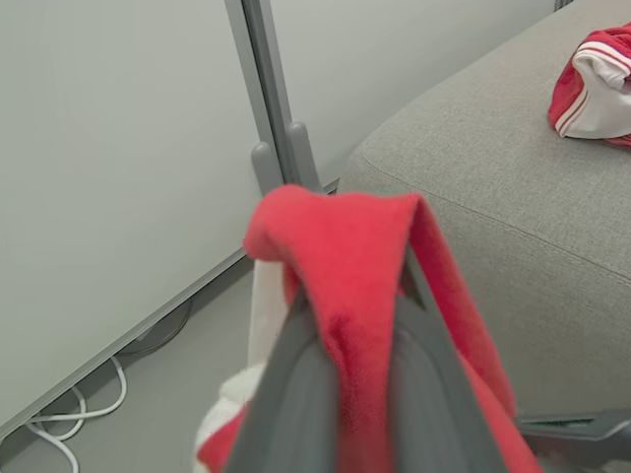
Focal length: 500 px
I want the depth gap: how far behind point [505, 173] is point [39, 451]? 277 mm behind.
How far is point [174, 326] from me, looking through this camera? It's 866 mm away.
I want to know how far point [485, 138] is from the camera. About 506 mm.
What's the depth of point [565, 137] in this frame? Its depth is about 470 mm.
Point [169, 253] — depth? About 772 mm.
